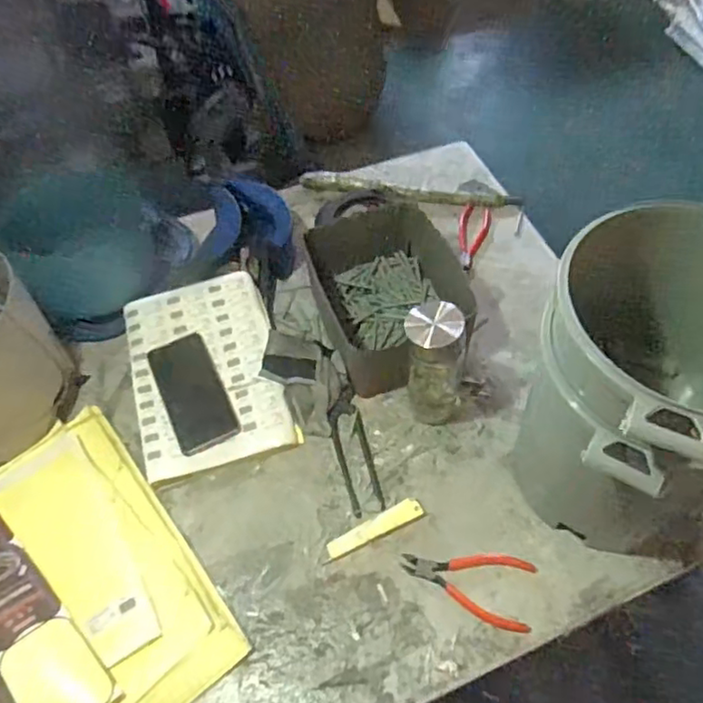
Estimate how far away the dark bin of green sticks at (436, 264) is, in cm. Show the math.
Edge pixels: (341, 217), (404, 386)
True size ≈ 25.7 cm
Size in the image = sqrt((404 - 341)^2 + (386 - 217)^2) = 180 px
Focal length ≈ 640 px
Distance = focal length * true size / size in the image = 640 * 25.7 / 180 = 91.4 cm
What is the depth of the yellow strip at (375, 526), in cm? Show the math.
Edge pixels: (327, 552), (421, 504)
True size ≈ 12.3 cm
Size in the image = sqrt((421 - 327)^2 + (552 - 504)^2) = 106 px
Distance = focal length * true size / size in the image = 640 * 12.3 / 106 = 74.3 cm
